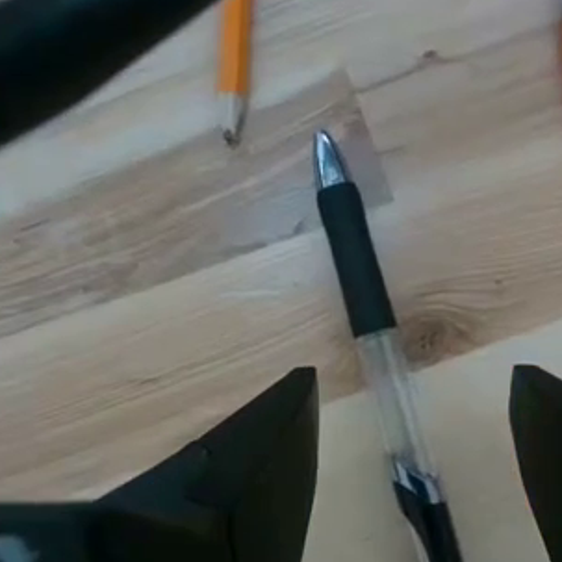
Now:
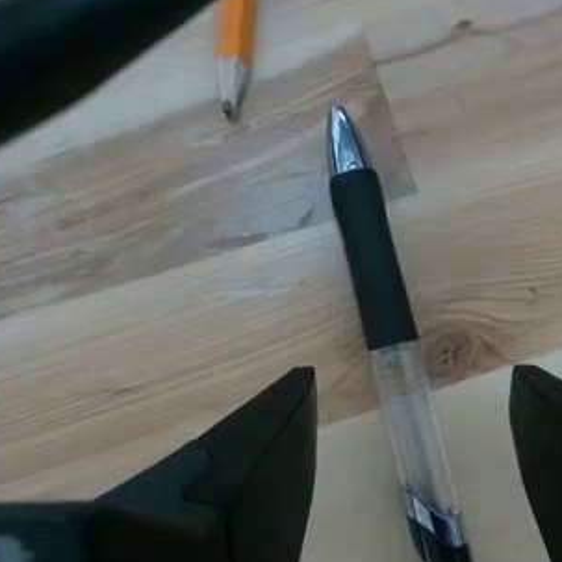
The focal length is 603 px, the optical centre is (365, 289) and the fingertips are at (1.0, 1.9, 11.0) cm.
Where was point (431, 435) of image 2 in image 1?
[411, 409]
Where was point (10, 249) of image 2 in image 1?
[47, 263]
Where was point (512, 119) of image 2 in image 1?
[476, 134]
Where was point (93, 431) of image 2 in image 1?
[126, 415]
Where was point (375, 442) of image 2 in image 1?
[365, 418]
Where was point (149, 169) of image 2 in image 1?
[163, 191]
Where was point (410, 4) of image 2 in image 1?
[384, 39]
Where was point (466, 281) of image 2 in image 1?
[439, 276]
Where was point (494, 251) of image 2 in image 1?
[463, 249]
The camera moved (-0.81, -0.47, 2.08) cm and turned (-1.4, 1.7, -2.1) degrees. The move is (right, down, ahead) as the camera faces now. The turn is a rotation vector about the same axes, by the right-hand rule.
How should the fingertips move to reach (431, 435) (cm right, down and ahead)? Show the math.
Match in image 1: (411, 409)
Lens distortion: small
Without the rotation = (411, 409) rotated by (1.4, -1.7, 2.1) degrees = (389, 395)
Parallax in x = 389 - 431 = -42 px
Pixels from centre = 389 - 365 = 24 px
Depth = (focal length · move right - pixels from centre · move ahead) / parallax = (603 · (-0.81) - 24 · 2.08) / (-42) = (-488.43 - 49.92) / (-42) = -538.35 / (-42) = 12.8 cm
Right of the camera = (x - centre x) · depth / focal length = (431 - 365) · 12.8 / 603 = 1.4 cm
Down from the camera = (y - centre y) · depth / focal length = (435 - 289) · 12.8 / 603 = 3.1 cm
From the fingertips = (right, down, depth) - fingertips = (1.4, 3.1, 12.8) - (1.0, 1.9, 11.0) = (0.4, 1.2, 1.8) cm
Between the fingers? maybe
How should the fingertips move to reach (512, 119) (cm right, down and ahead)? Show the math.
Match in image 1: (476, 134)
Lens distortion: small
Without the rotation = (476, 134) rotated by (1.4, -1.7, 2.1) degrees = (464, 123)
Parallax in x = 464 - 512 = -48 px
Pixels from centre = 464 - 365 = 99 px
Depth = (focal length · move right - pixels from centre · move ahead) / parallax = (603 · (-0.81) - 99 · 2.08) / (-48) = (-488.43 - 205.92) / (-48) = -694.35 / (-48) = 14.5 cm
Right of the camera = (x - centre x) · depth / focal length = (512 - 365) · 14.5 / 603 = 3.5 cm
Down from the camera = (y - centre y) · depth / focal length = (119 - 289) · 14.5 / 603 = -4.1 cm
From the fingertips = (right, down, depth) - fingertips = (3.5, -4.1, 14.5) - (1.0, 1.9, 11.0) = (2.5, -6.0, 3.5) cm
Between the fingers? no
